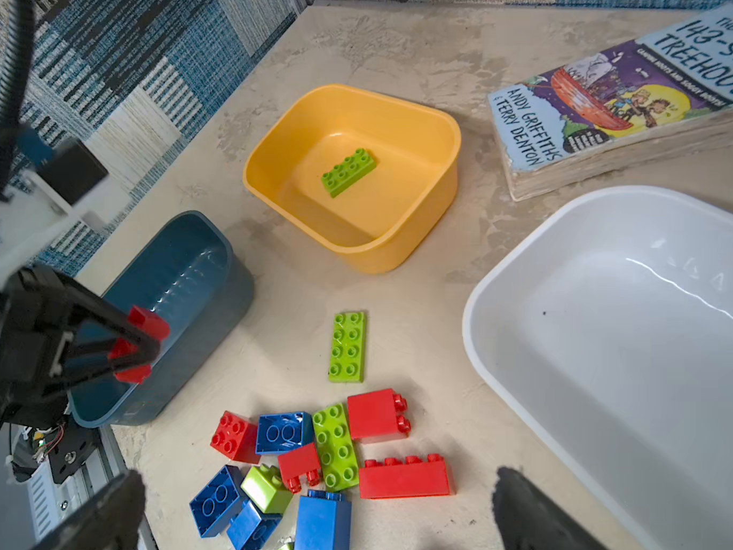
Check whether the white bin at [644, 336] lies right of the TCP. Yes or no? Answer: yes
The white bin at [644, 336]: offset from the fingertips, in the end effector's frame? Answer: right 23.1 cm, then down 5.4 cm, then forward 15.7 cm
